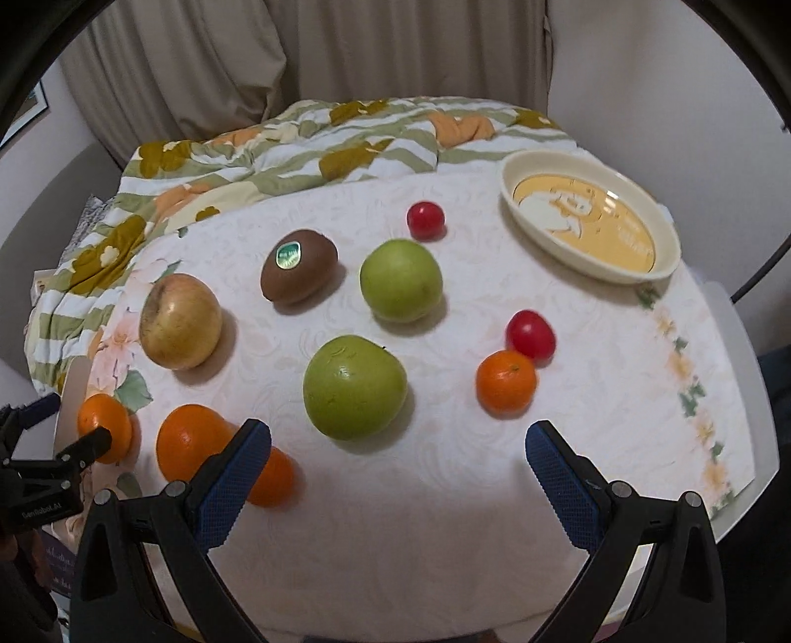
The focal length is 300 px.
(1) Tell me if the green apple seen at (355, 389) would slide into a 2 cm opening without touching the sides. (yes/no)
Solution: no
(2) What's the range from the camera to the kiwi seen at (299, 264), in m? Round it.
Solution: approximately 0.19 m
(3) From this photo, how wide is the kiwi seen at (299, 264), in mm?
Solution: approximately 62 mm
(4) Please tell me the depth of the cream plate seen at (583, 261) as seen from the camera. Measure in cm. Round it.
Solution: approximately 19 cm
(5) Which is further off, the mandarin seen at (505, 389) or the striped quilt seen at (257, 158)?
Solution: the striped quilt
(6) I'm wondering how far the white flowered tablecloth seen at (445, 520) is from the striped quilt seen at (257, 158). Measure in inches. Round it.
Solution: approximately 38 in
